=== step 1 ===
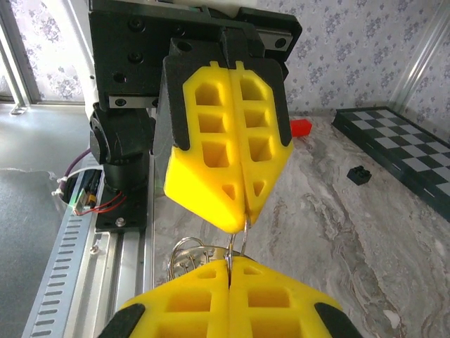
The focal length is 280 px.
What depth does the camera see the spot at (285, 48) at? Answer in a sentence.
It's roughly 14.7 cm from the lens.

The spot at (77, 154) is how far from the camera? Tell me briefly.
Estimated at 51.8 cm.

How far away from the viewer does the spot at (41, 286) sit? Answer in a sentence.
It's 32.4 cm away.

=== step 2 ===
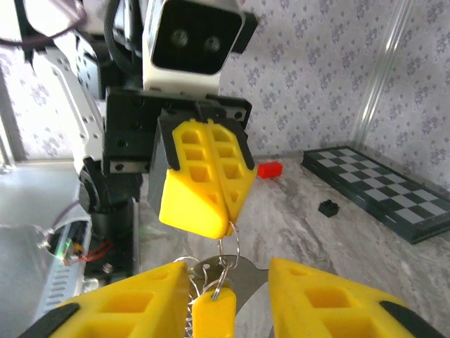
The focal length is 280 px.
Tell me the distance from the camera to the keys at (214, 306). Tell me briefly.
Somewhere near 11.9 cm.

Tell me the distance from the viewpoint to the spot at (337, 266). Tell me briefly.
Close to 47.1 cm.

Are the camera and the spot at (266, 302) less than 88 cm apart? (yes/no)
yes

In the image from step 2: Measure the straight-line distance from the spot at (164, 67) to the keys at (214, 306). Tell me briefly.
Around 12.3 cm, point to point.

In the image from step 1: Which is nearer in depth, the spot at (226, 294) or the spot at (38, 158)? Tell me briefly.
The spot at (226, 294), I think.

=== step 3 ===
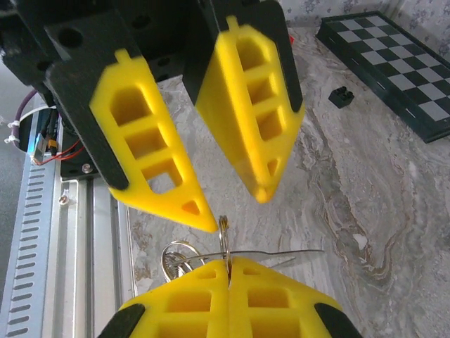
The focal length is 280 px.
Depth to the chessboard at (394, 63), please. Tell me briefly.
Roughly 54.9 cm from the viewpoint.

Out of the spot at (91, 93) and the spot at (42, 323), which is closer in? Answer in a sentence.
The nearer one is the spot at (91, 93).

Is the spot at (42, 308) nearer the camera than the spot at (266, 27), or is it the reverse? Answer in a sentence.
The closer one is the spot at (266, 27).

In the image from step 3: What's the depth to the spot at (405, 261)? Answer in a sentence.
I'd estimate 35.6 cm.

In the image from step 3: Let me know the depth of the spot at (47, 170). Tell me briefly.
37.4 cm, roughly.

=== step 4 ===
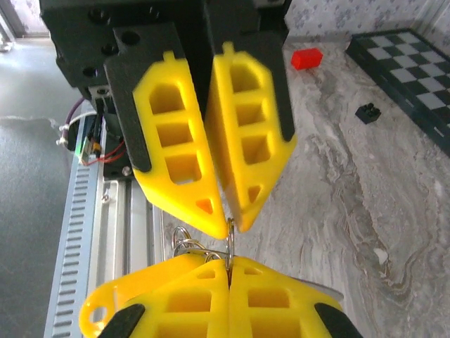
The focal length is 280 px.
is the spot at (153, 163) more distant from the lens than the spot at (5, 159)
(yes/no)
no

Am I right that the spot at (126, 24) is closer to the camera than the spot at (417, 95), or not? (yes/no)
yes

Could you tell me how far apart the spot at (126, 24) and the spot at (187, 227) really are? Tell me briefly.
About 30.7 cm apart.

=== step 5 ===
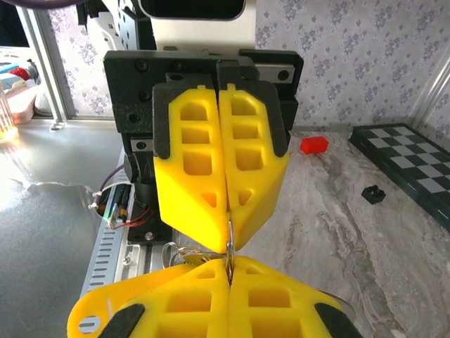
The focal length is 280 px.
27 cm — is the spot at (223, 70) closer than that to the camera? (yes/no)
yes

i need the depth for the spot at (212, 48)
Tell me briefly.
Approximately 14.5 cm.

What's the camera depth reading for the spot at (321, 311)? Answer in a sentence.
It's about 6.0 cm away.

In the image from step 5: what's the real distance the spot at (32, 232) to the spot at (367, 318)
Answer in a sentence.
They're about 52.0 cm apart.

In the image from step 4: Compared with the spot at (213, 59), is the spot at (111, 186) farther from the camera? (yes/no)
yes

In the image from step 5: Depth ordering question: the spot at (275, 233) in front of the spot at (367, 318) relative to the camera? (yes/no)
no

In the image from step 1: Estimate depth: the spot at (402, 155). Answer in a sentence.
I'd estimate 57.1 cm.

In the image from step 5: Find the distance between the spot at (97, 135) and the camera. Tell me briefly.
65.8 cm from the camera.

